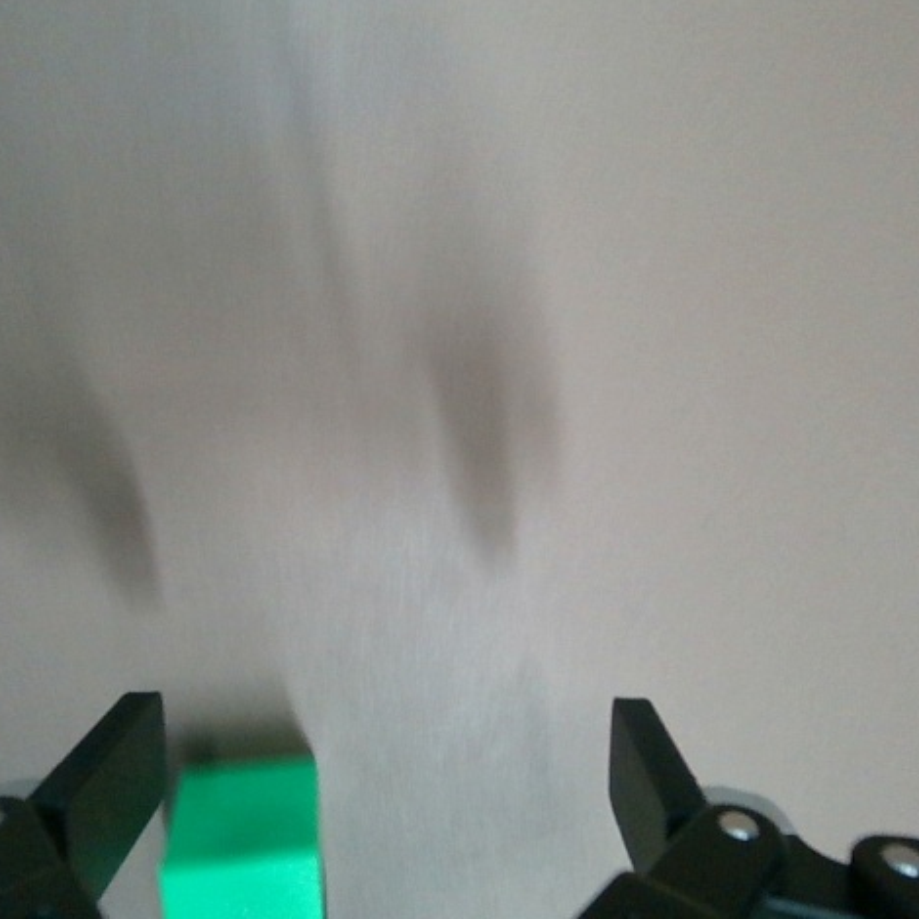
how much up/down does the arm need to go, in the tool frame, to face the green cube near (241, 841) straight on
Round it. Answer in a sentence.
Viewed through the wrist-mounted camera, the green cube near (241, 841) is displaced vertically from the gripper's boresight by 3 cm down.

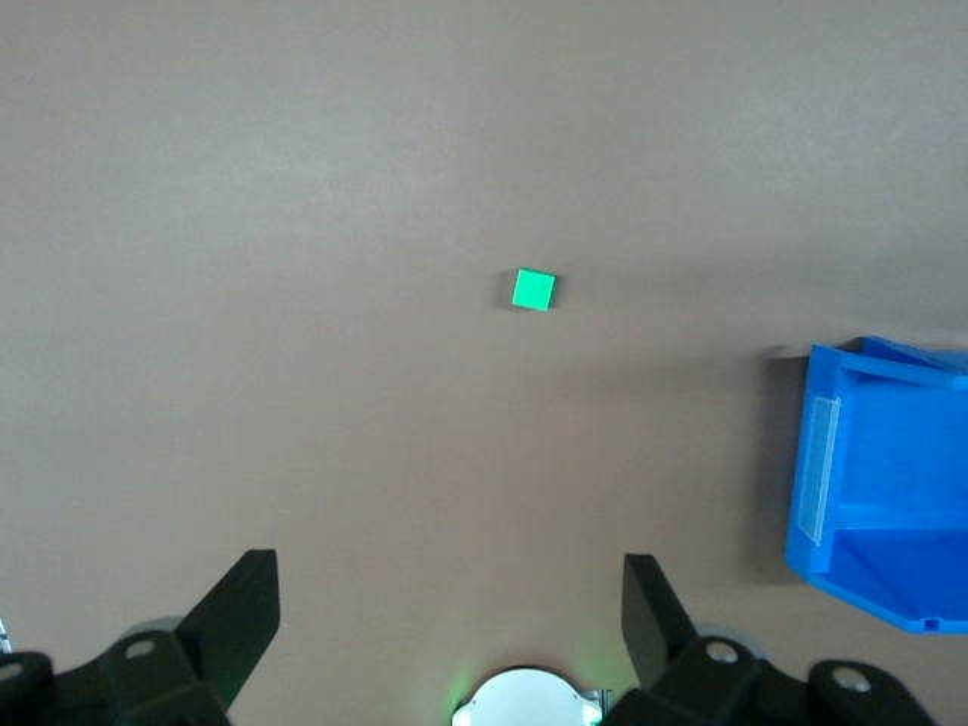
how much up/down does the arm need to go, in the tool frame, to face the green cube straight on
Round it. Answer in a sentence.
Viewed through the wrist-mounted camera, the green cube is displaced vertically from the gripper's boresight by 10 cm up.

